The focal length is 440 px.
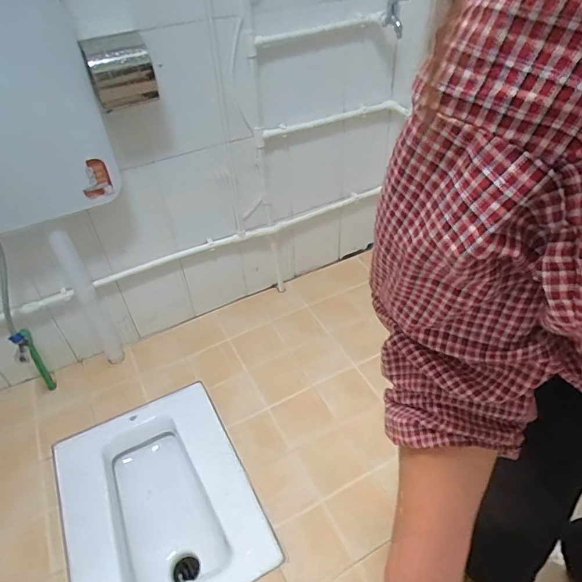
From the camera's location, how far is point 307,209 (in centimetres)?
145.7

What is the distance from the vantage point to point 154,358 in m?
1.372

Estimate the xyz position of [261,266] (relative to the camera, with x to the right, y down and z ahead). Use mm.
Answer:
(-101, -85, 1510)

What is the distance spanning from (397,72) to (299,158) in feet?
1.275

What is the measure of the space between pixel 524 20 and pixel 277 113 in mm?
1127

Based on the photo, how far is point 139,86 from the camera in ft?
3.154

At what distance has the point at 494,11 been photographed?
0.152m

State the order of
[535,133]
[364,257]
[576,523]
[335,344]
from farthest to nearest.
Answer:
[364,257] → [335,344] → [576,523] → [535,133]

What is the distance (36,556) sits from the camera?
99.7 cm

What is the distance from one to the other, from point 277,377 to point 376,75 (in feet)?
3.058

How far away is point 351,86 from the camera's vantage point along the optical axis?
4.088 feet

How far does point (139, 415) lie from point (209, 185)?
2.268ft

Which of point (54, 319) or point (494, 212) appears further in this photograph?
point (54, 319)

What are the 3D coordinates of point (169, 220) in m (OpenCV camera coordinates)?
(-0.352, -0.204, 1.270)

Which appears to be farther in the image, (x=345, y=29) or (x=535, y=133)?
(x=345, y=29)

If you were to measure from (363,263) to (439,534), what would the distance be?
1.354 metres

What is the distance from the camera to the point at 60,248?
111.2cm

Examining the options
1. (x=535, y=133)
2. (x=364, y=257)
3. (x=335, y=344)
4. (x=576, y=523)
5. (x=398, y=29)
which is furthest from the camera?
(x=364, y=257)

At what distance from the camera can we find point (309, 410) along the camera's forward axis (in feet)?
4.100

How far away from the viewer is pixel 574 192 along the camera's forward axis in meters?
0.169

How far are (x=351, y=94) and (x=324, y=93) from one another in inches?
3.56

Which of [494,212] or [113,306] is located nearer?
[494,212]

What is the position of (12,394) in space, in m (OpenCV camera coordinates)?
(-0.823, 0.306, 1.297)
